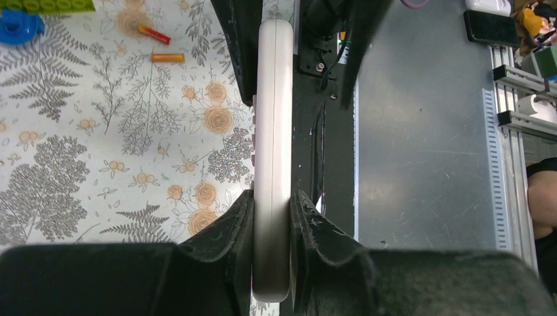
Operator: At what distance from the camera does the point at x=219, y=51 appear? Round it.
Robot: Looks like 17 inches.
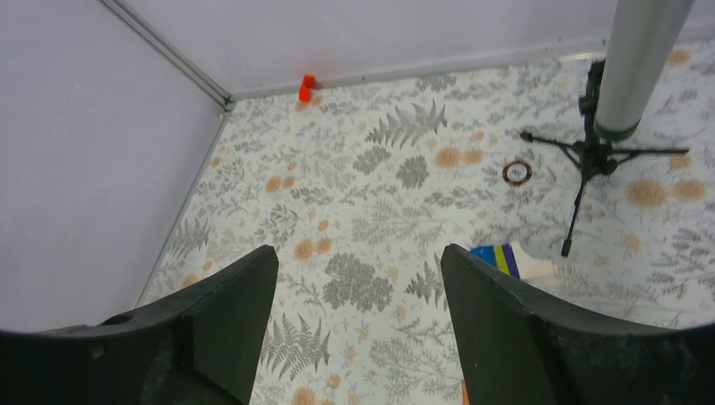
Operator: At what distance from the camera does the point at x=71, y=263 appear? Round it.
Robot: Looks like 29 inches.
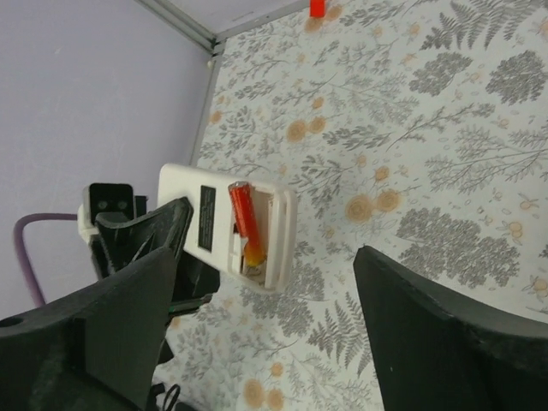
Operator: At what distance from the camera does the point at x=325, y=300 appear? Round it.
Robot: Looks like 19 inches.
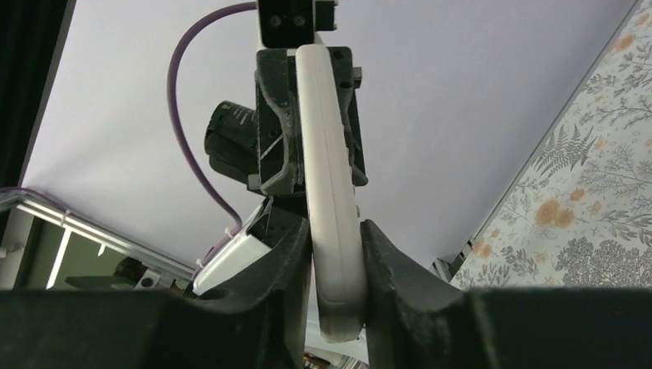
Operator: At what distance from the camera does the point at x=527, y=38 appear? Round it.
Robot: Looks like 27 inches.
